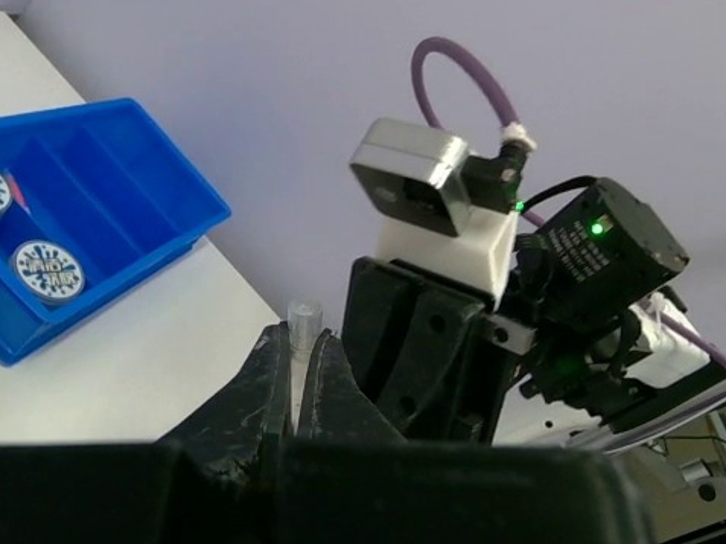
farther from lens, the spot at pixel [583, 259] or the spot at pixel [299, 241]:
spot at pixel [299, 241]
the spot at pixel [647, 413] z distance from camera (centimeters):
54
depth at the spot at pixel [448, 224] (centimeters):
23
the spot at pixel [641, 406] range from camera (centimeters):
54
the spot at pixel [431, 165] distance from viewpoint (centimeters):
21
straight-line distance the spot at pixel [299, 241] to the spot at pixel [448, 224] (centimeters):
65
